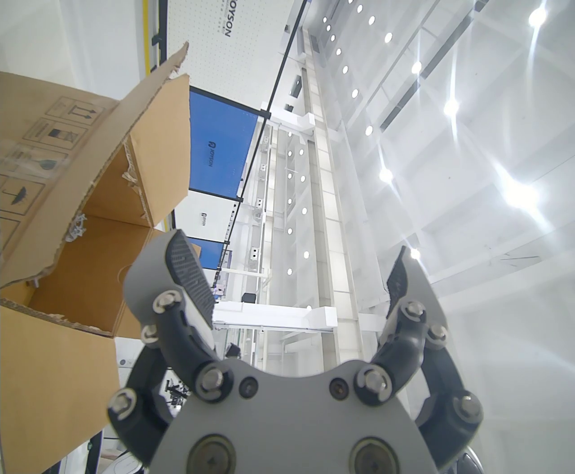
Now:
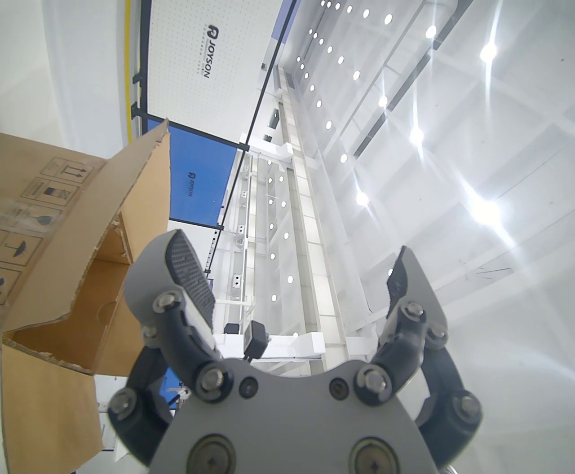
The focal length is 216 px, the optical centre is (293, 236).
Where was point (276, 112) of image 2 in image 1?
[299, 79]
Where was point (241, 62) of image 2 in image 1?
[264, 18]
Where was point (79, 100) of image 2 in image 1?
[97, 62]
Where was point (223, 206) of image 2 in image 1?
[242, 179]
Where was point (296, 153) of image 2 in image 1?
[318, 124]
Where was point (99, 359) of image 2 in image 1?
[119, 322]
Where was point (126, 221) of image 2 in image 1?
[144, 178]
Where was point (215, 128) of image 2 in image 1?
[235, 93]
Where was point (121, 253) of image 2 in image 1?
[140, 215]
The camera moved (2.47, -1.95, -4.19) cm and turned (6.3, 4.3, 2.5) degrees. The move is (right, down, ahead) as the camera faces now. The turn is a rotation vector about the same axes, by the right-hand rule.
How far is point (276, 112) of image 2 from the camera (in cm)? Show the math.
In image 1: (299, 79)
Lens distortion: small
Corrected for the turn = (299, 79) rotated by (-6.3, -4.3, -2.5) degrees = (277, 113)
Shift in x = 277 - 276 = 1 px, too small to triangulate
Depth ~ 807.3 cm
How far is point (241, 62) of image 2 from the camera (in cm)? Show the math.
In image 1: (264, 18)
Lens distortion: too large to triangulate
Depth ~ 186.8 cm
